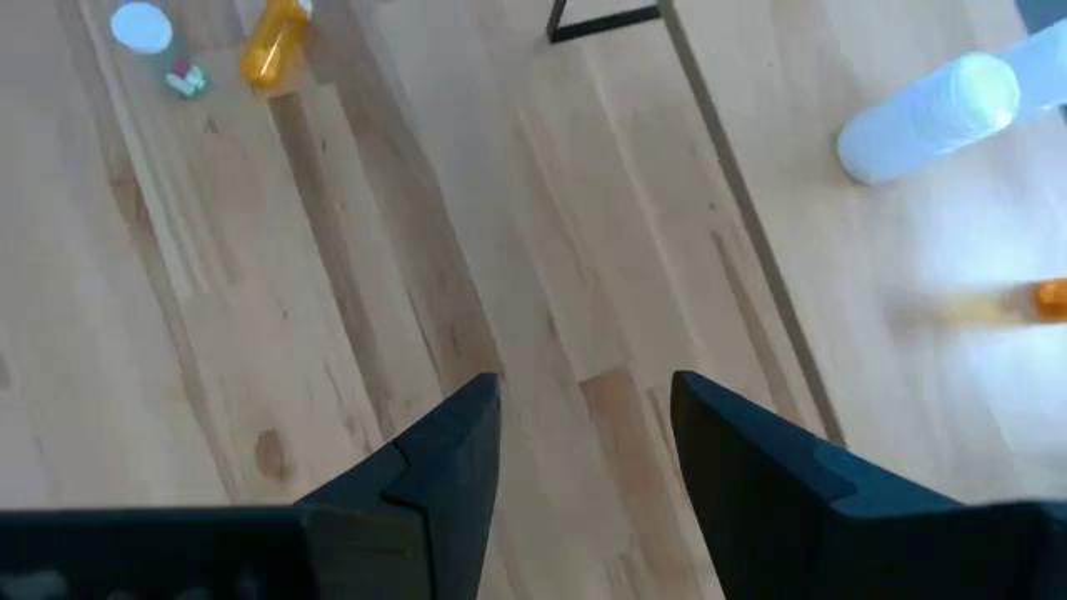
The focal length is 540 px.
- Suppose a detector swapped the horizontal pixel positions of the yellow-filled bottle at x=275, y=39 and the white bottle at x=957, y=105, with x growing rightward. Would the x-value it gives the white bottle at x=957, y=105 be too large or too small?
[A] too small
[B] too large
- A
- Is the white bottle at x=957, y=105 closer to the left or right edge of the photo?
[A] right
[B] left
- A
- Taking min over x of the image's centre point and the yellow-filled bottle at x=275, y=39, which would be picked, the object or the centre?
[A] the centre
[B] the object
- B
